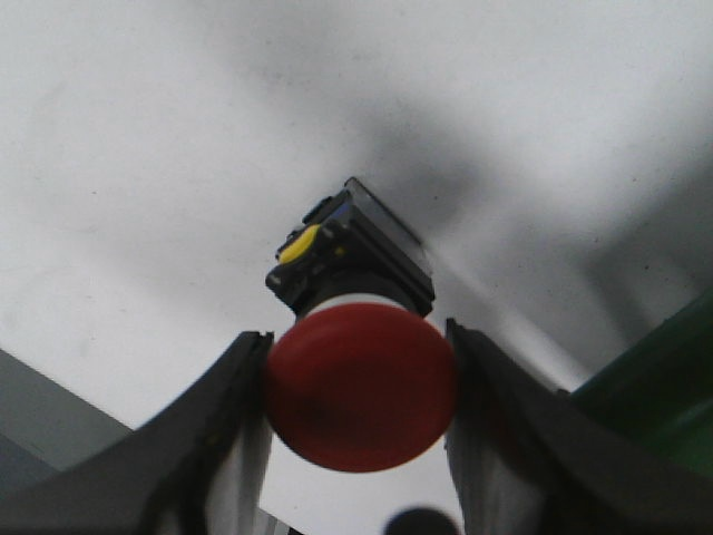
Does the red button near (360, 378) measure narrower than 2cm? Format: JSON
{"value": false}
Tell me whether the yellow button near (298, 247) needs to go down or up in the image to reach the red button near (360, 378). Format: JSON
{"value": "down"}
